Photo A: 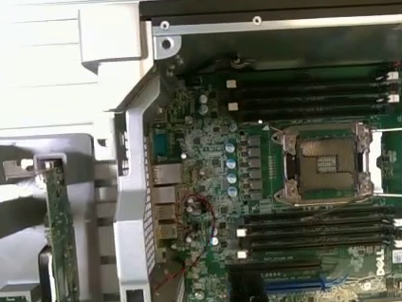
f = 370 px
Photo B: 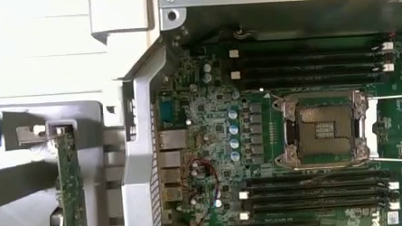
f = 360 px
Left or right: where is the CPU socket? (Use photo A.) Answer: Right
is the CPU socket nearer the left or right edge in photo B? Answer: Right
